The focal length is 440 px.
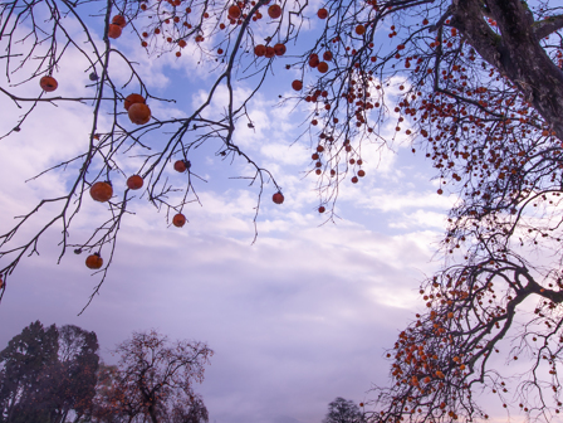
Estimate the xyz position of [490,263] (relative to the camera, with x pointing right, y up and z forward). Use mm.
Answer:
(2686, -583, 5708)

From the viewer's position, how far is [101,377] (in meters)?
30.5

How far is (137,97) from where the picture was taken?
1.91 metres

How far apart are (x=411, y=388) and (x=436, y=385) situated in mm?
294

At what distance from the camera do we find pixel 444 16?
4421 millimetres

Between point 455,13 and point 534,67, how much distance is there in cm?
106

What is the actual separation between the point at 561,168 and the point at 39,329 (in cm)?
3898

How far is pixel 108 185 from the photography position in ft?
5.97

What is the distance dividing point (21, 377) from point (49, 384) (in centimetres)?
349

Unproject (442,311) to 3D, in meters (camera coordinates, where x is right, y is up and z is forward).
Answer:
(1.95, -1.12, 5.46)

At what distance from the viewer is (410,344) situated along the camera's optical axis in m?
5.44

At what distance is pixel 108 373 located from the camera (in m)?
29.5

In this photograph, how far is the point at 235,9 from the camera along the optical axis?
2893 millimetres

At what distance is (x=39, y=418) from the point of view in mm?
32847

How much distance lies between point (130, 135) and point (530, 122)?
6.05 meters

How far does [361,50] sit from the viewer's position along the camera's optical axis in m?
4.03

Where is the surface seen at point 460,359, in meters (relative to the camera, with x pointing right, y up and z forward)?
(1.99, -1.55, 5.09)
